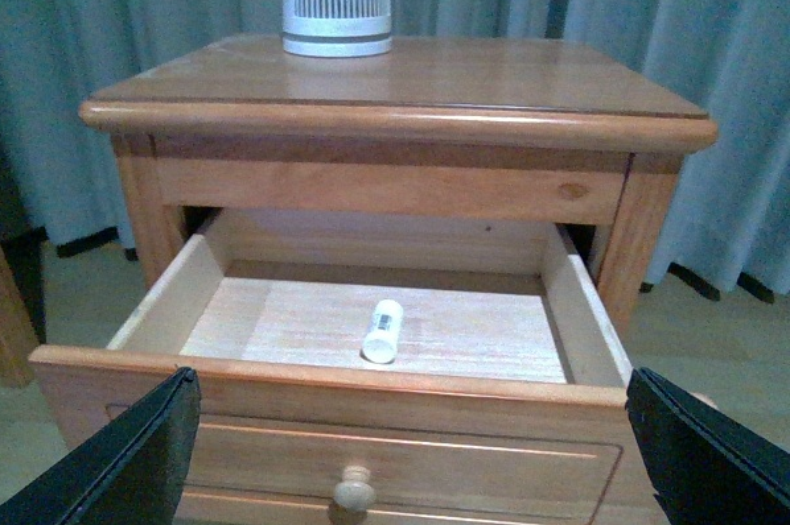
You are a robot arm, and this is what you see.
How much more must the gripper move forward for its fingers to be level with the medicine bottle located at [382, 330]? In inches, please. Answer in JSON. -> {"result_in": 12.2}
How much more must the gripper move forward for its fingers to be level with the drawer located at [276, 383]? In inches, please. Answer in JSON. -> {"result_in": 5.5}
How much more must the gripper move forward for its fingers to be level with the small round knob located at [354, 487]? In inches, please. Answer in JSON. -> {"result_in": 5.2}
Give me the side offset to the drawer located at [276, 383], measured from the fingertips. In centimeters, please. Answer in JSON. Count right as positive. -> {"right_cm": -5.8}
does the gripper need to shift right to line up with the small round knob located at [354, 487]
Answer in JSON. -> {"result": false}
